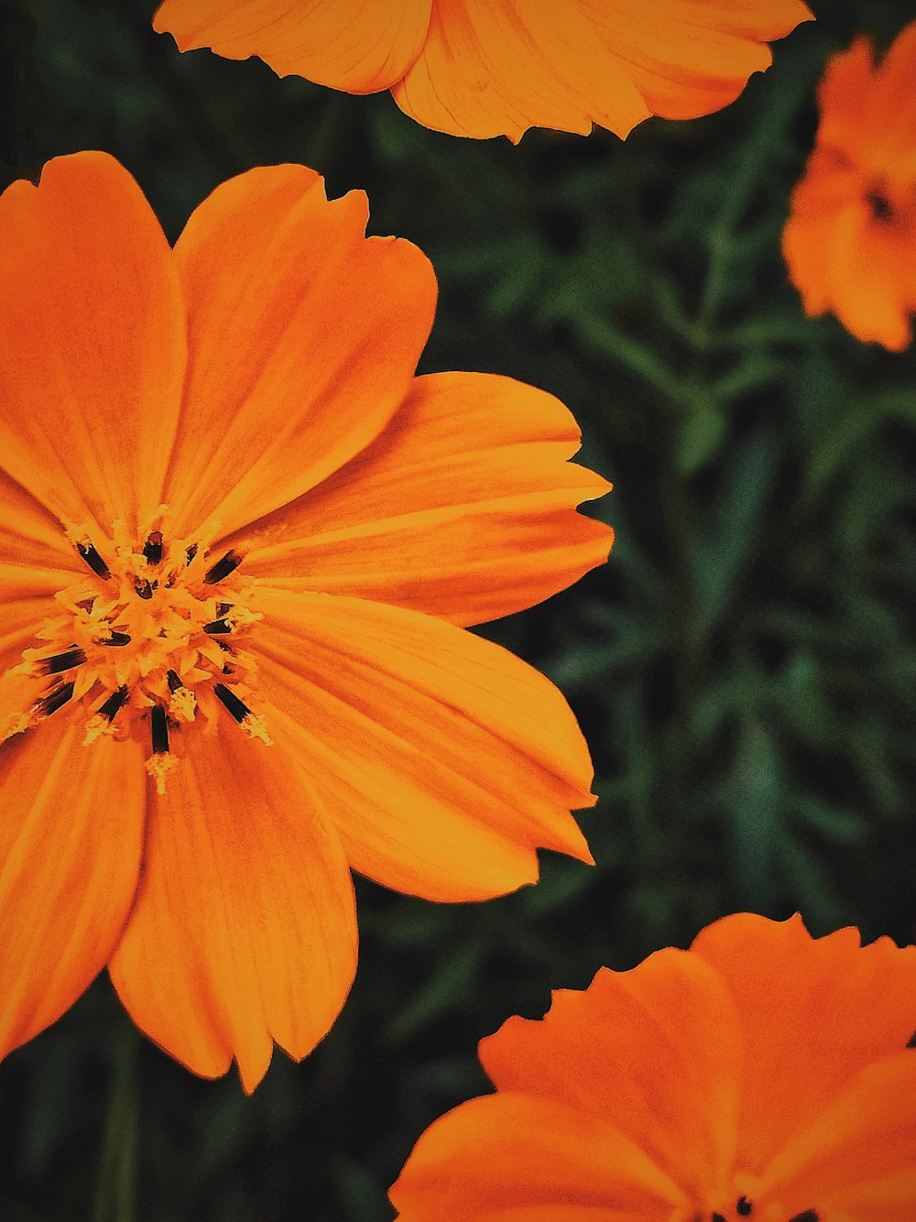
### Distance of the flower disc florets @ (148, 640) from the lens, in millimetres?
95

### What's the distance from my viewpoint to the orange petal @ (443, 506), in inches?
3.8

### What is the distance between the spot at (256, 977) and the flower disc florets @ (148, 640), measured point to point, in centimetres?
1.8

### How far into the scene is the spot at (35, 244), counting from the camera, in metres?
0.087

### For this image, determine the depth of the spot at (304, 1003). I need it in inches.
3.7

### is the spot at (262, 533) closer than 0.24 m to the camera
Yes.

